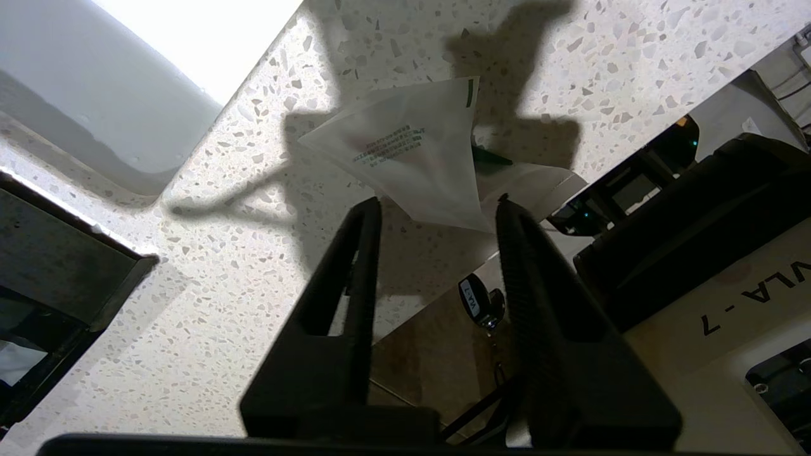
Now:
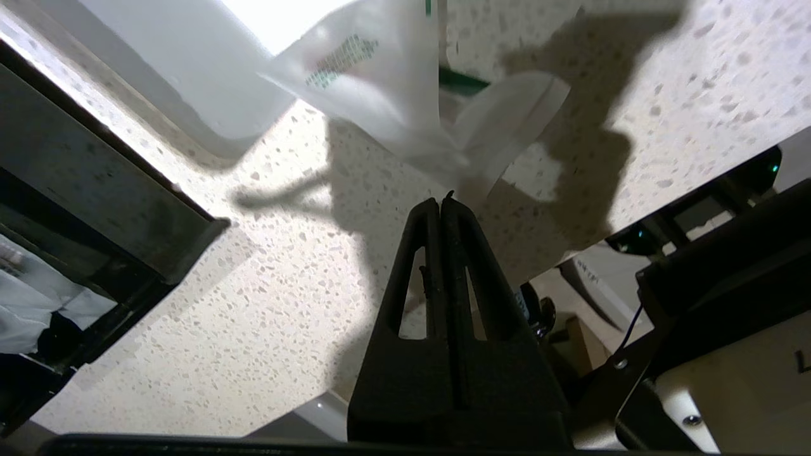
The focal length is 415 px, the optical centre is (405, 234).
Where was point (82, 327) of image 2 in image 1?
[11, 382]
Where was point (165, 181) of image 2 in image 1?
[82, 224]
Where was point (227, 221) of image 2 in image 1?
[155, 258]
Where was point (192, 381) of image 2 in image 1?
[143, 420]
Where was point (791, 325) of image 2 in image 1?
[698, 293]
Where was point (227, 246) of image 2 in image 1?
[159, 281]
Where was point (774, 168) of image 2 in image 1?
[694, 143]
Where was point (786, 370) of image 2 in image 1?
[695, 334]
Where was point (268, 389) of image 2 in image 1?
[223, 417]
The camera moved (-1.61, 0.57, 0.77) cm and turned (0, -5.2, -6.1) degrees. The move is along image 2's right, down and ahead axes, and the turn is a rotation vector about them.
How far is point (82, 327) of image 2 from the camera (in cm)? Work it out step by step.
Match in image 1: (11, 382)
Lens distortion: small
Without the rotation = (11, 382) rotated by (0, 5.2, 6.1) degrees = (65, 333)
Shift in x = 65 − 82 = -17 px
Pixels from centre = 65 − 405 = -340 px
Depth = (focal length × move right − pixels from centre × move ahead) ÷ shift = (415 × (-1.61) − (-340) × 0.77) ÷ (-17) = (-668.15 − (-261.8)) ÷ (-17) = -406.35 ÷ (-17) = 23.9 cm
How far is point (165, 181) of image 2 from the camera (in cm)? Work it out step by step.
Match in image 1: (82, 224)
Lens distortion: small
Without the rotation = (82, 224) rotated by (0, 5.2, 6.1) degrees = (141, 194)
Shift in x = 141 − 165 = -24 px
Pixels from centre = 141 − 405 = -264 px
Depth = (focal length × move right − pixels from centre × move ahead) ÷ shift = (415 × (-1.61) − (-264) × 0.77) ÷ (-24) = (-668.15 − (-203.28)) ÷ (-24) = -464.87 ÷ (-24) = 19.4 cm
